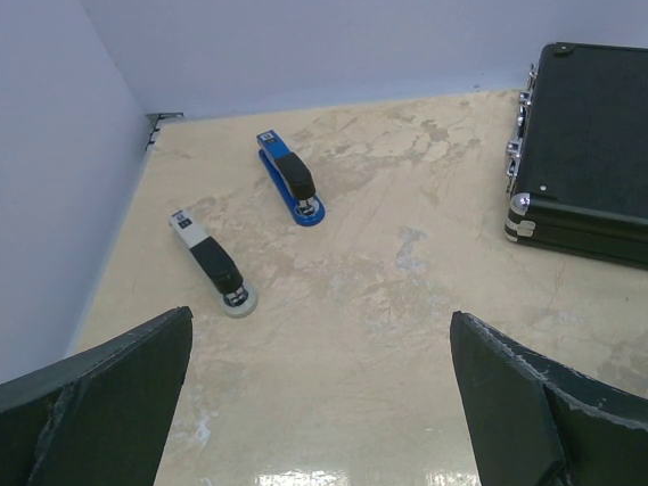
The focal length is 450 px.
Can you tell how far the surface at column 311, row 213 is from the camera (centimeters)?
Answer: 50.8 cm
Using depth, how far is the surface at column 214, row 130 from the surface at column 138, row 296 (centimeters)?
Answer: 27.7 cm
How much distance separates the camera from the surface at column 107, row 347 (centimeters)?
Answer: 10.6 cm
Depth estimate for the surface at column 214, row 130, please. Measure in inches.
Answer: 25.6 in
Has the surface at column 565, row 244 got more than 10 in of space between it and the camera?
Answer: yes
